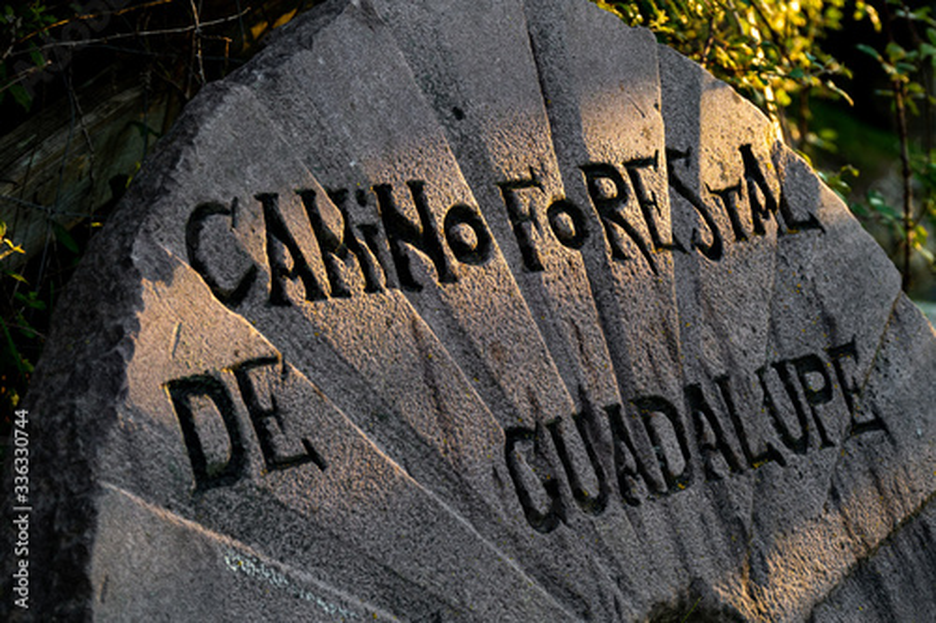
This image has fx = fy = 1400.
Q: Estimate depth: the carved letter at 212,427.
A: approx. 1.1 m
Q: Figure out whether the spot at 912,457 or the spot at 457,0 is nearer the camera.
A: the spot at 457,0
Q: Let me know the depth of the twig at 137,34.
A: approx. 1.4 m
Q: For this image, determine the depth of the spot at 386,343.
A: approx. 1.2 m
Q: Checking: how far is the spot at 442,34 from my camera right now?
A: approx. 1.3 m
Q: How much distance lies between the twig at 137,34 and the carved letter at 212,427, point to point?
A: approx. 0.5 m
